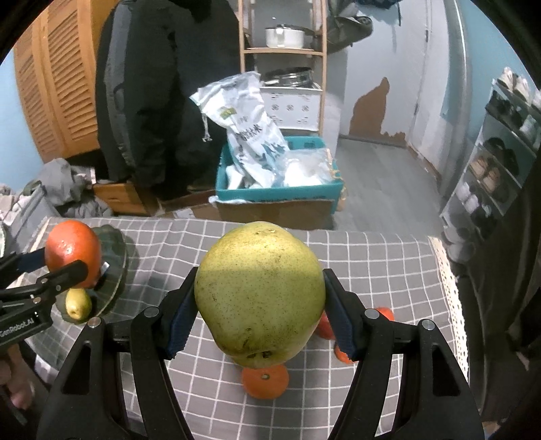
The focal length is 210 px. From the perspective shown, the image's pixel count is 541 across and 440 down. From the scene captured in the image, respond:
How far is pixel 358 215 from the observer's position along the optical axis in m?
0.936

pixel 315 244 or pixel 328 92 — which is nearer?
pixel 315 244

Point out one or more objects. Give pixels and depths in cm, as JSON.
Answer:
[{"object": "small oranges", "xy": [265, 380], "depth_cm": 19.9}, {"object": "yellow pear", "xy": [259, 294], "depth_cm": 7.2}]

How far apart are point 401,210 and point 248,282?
46.18 inches

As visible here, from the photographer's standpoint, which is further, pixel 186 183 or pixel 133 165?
pixel 186 183

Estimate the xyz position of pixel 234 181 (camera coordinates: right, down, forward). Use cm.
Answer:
(-8.1, -11.1, 61.1)

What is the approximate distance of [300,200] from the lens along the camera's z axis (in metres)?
0.560

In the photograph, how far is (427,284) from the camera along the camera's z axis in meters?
0.297

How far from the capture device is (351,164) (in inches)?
49.16

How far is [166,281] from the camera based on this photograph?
1.078 feet

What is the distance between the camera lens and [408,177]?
1.168m

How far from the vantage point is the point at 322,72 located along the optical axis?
0.571 m

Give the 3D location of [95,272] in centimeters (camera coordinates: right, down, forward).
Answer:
(-15.4, 4.9, 14.4)

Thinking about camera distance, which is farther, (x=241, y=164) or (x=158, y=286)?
(x=241, y=164)

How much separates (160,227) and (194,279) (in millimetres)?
367

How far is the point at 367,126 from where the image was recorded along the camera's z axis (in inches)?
55.58

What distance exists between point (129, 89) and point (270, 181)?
20.12 inches

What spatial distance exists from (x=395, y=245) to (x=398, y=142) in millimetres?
1615
